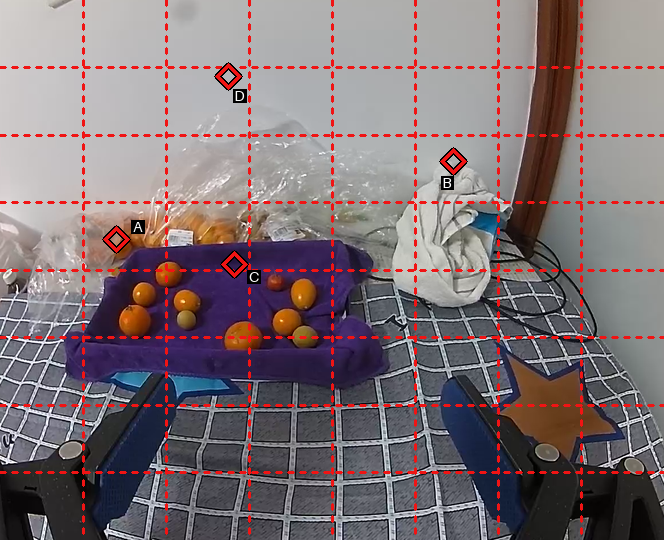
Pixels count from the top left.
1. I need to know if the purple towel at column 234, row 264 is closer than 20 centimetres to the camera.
no
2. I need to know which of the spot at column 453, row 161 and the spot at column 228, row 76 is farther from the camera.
the spot at column 453, row 161
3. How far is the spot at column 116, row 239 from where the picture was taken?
approximately 51.6 centimetres
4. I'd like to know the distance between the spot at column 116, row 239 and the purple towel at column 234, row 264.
approximately 22.6 centimetres
